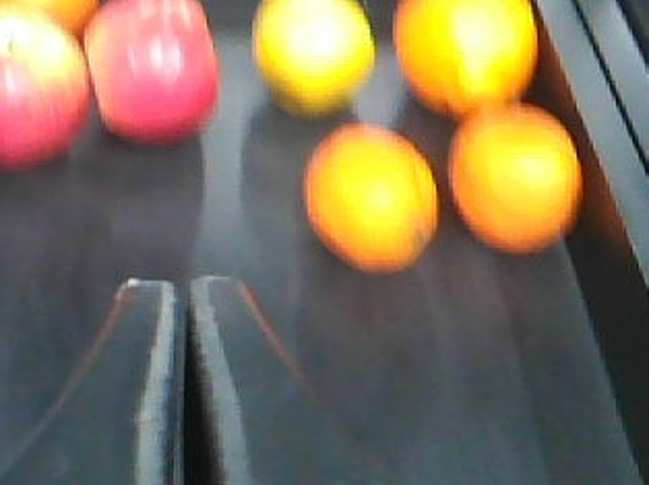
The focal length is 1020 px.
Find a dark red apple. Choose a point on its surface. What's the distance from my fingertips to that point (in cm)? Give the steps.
Where the fingertips would meet: pixel (182, 359), depth ≈ 12.0 cm
Dark red apple: pixel (153, 67), depth ≈ 62.6 cm
Ahead = object depth - fingertip depth = 62.6 - 12.0 = 50.6 cm
Right of the fingertips ≈ -1.7 cm
Down from the fingertips ≈ -5.3 cm
Straight-line distance = √(ahead² + right² + down²) = √(50.6² + (-1.7)² + (-5.3)²) = 50.9 cm
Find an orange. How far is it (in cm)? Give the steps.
Location: (371, 190)
Edge pixels: (304, 198), (437, 198)
Apparent span = 437 - 304 = 133 px
Real span ≈ 7.3 cm
Distance = focal length · real span / apparent span = 1020 · 7.3 / 133 = 56.0 cm
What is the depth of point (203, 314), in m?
0.108
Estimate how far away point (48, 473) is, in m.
0.077
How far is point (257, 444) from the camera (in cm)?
8.2
